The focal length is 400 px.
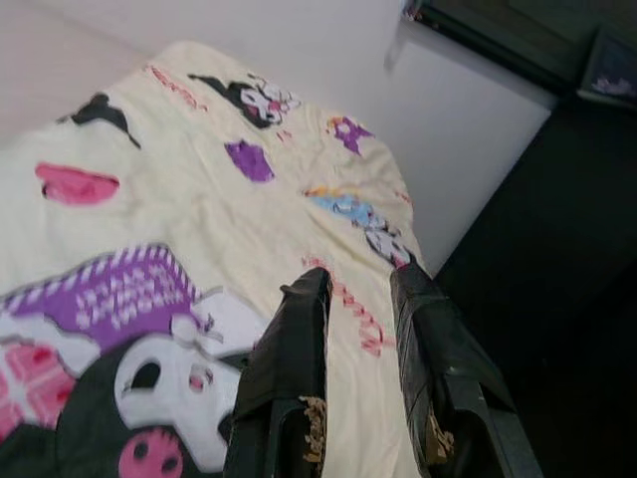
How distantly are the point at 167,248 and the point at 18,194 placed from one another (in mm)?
126

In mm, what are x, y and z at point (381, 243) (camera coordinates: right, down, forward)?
(98, 16, 627)

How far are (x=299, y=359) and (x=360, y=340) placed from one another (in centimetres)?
34.1

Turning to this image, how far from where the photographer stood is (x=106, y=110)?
512 mm

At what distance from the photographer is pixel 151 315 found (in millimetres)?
290

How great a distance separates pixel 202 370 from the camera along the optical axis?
0.28 metres

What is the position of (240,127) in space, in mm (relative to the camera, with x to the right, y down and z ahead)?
(-139, -187, 713)

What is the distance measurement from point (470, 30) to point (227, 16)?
0.57m

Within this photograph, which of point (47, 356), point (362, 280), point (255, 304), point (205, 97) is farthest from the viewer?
point (205, 97)

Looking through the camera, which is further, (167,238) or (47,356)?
(167,238)

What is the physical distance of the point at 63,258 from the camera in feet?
0.97

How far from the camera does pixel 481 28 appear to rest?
957 mm

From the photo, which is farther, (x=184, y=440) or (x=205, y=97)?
(x=205, y=97)

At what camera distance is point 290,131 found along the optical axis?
813 mm

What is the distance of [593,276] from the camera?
2.761ft

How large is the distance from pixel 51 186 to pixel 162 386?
217 mm

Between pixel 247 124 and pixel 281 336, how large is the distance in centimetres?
70.3

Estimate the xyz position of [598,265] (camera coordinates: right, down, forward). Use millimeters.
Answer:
(588, 68, 840)

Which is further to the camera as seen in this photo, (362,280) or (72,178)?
(362,280)

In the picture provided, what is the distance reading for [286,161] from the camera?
0.72 m

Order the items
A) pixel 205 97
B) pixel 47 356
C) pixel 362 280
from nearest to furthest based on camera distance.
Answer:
pixel 47 356
pixel 362 280
pixel 205 97

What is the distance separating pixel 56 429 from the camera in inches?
9.34

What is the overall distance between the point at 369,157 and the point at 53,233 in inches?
26.41
